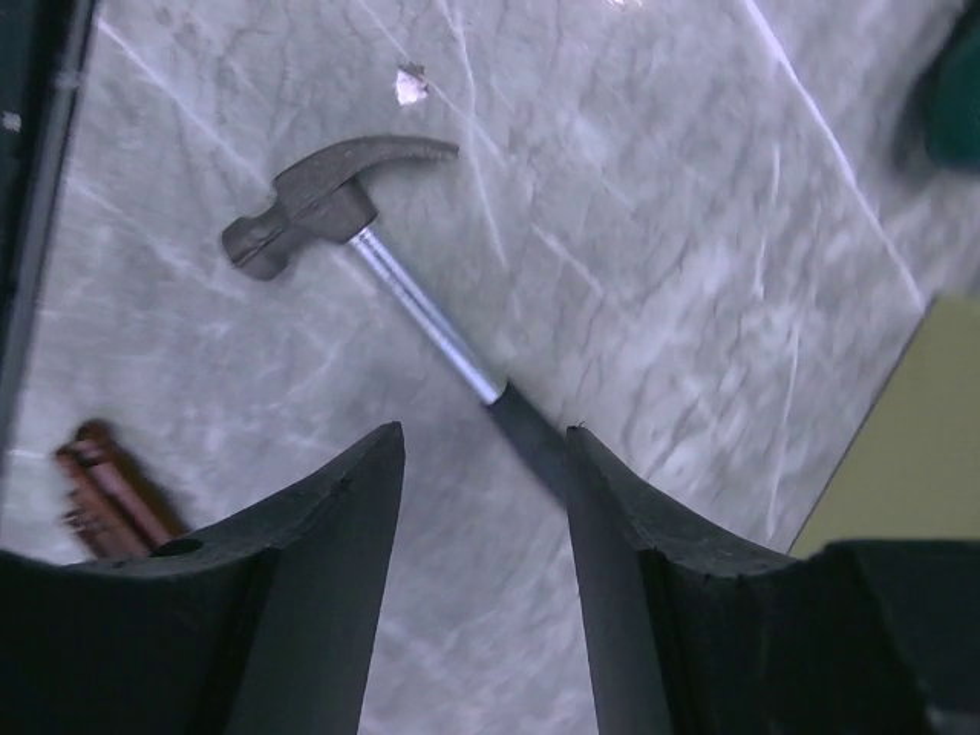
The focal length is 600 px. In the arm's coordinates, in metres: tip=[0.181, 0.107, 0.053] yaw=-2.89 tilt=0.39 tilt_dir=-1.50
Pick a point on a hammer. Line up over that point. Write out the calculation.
Hammer: at (415, 307)
Going straight down, the gripper lands at: (475, 355)
Error right in the image ≈ -0.019 m
Error up in the image ≈ 0.016 m
Image right, in the arm's axes = (cos(yaw), sin(yaw)) = (cos(-2.89), sin(-2.89)) = (-0.969, -0.249)
Image up, in the arm's axes = (-sin(yaw), cos(yaw)) = (0.249, -0.969)
Move = error right * image right + error up * image up = -0.019 * (-0.969, -0.249) + 0.016 * (0.249, -0.969) = (0.022, -0.011) m
Target = tip + move = (0.181, 0.107) + (0.022, -0.011) = (0.203, 0.096) m
Distance to move = sqrt(0.022^2 + (-0.011)^2) = 0.025 m
Lined up before the move (within 0.02 m)? 0.025 >= 0.02, so no
